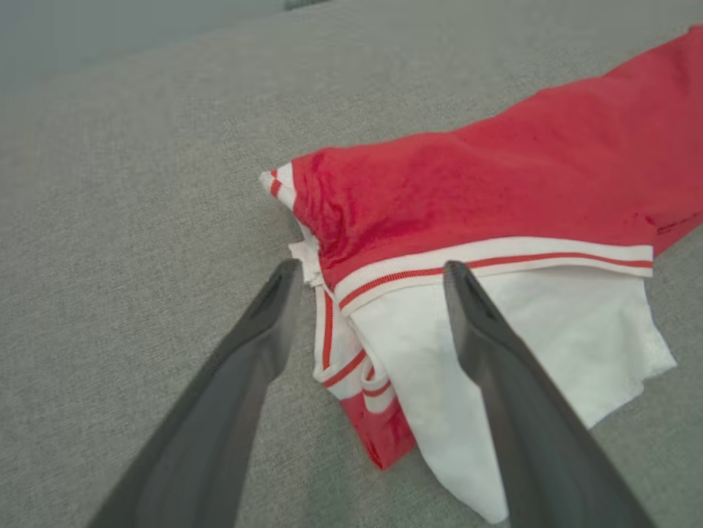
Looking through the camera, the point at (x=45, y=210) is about 22.2 cm away.
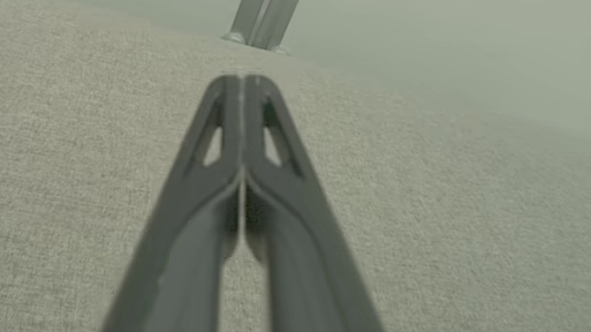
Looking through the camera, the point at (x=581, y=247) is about 42.7 cm away.
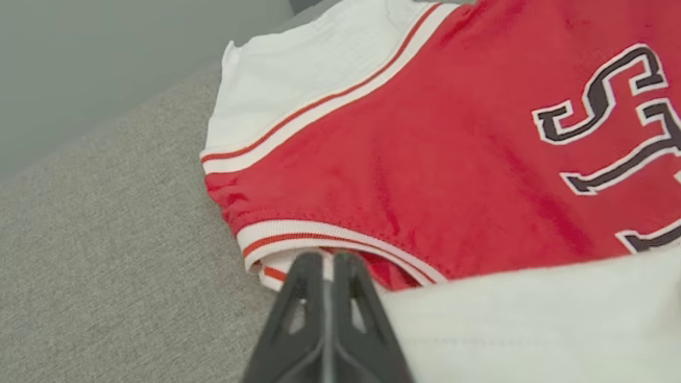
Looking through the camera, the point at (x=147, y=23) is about 59.4 cm away.
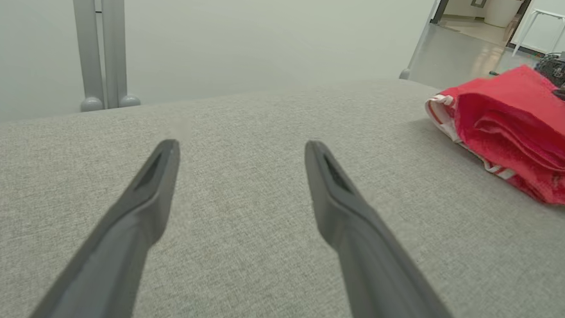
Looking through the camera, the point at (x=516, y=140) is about 32.8 cm away.
